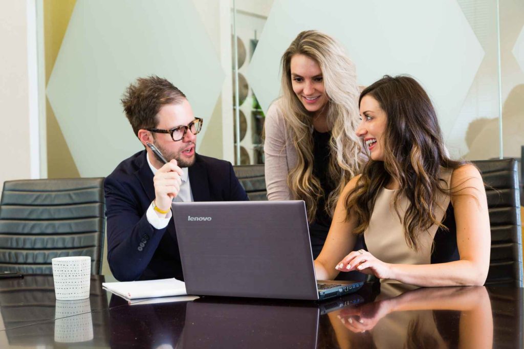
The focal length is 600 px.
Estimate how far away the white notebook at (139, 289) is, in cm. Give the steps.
Edges: (106, 290), (185, 286)
Real size ≈ 20.7 cm
Size in pixels = √((185 − 106)² + (290 − 286)²) = 79 px
Distance from the camera = focal length × real size ÷ size in pixels = 600 × 20.7 ÷ 79 = 157.2 cm
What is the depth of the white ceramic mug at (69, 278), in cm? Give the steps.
Edges: (70, 256), (70, 300)
Real size ≈ 11.7 cm
Size in pixels = 300 − 256 = 44 px
Distance from the camera = focal length × real size ÷ size in pixels = 600 × 11.7 ÷ 44 = 159.5 cm
